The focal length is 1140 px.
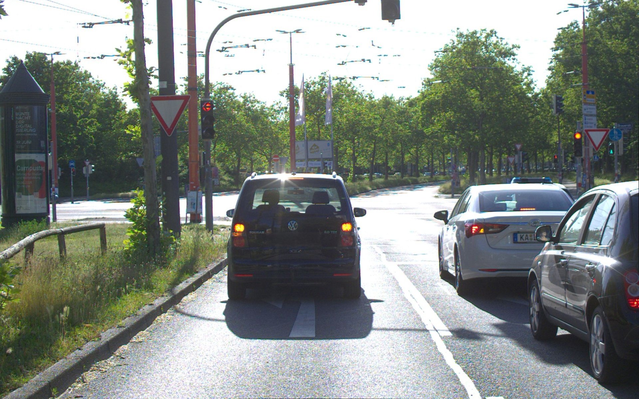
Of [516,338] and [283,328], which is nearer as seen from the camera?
[516,338]

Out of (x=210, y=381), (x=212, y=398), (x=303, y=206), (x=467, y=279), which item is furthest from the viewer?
(x=467, y=279)

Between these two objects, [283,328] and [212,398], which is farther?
[283,328]

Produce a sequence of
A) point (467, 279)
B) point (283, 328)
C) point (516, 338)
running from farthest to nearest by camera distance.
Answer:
point (467, 279) > point (283, 328) > point (516, 338)

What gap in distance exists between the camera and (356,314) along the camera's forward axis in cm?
1324

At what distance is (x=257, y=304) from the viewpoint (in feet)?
46.9

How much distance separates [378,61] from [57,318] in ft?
92.3

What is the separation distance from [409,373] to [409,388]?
2.36 ft

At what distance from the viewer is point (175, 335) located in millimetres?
11364

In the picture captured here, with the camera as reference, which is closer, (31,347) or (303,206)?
(31,347)

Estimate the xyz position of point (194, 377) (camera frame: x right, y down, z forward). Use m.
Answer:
(-0.95, 1.41, 8.84)

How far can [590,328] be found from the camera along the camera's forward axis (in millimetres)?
9083

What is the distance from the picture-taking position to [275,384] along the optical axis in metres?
8.59

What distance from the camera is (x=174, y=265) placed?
719 inches

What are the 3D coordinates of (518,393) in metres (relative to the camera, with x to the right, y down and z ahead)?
(1.45, 1.42, 8.23)

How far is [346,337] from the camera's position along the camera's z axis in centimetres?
1120

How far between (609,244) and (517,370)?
1341 mm

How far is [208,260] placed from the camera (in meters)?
19.2

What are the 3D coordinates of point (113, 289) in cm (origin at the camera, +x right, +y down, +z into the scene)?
(-208, 96, 1169)

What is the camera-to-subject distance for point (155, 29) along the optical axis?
1859 cm

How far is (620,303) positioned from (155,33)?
12.1m

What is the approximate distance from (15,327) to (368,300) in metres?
6.06

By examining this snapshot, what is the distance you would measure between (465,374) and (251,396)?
6.35 feet
